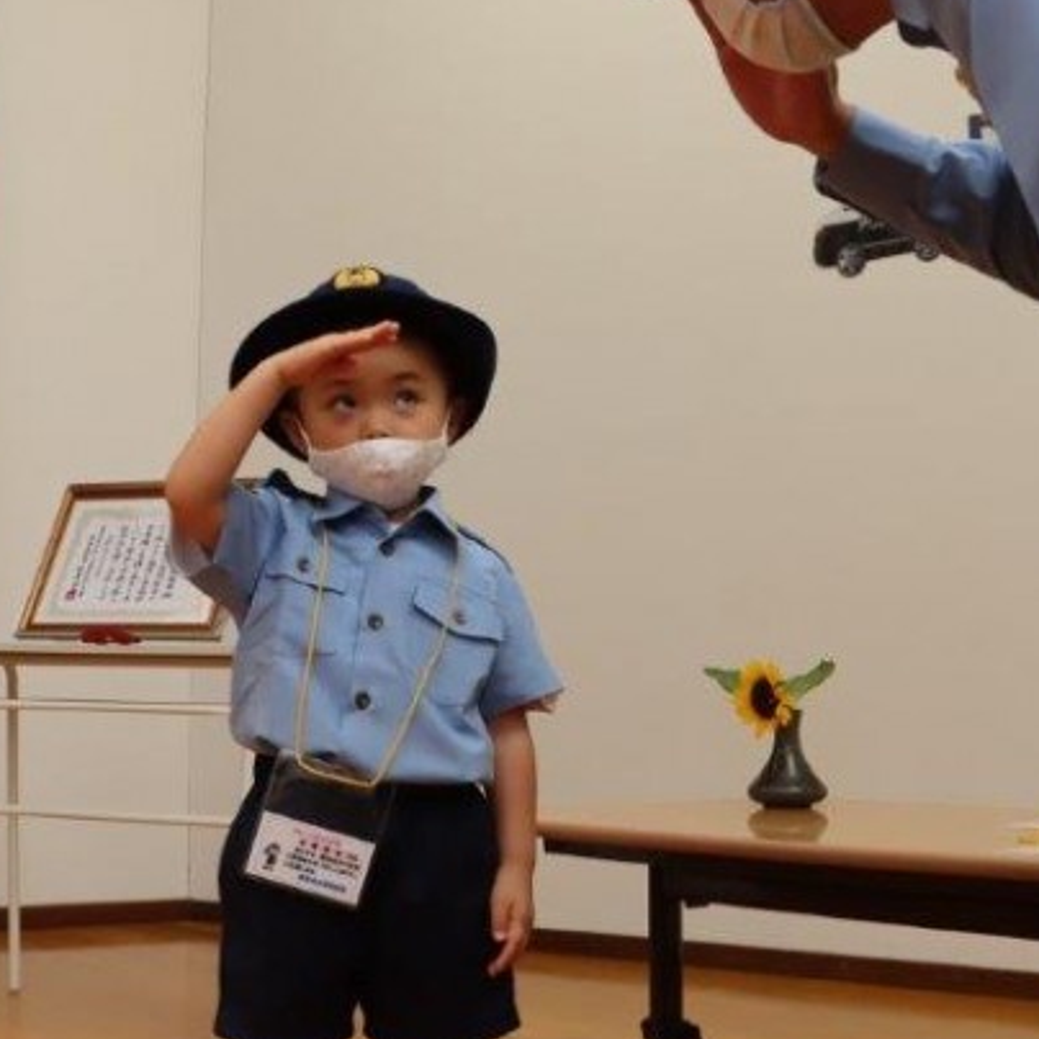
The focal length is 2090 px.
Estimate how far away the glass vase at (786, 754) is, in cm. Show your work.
Edges: (793, 708), (793, 811)
Physical size ~ 14.6 cm
Apparent size = 811 - 708 = 103 px
Distance from the camera = focal length * physical size / apparent size = 2090 * 14.6 / 103 = 296.3 cm
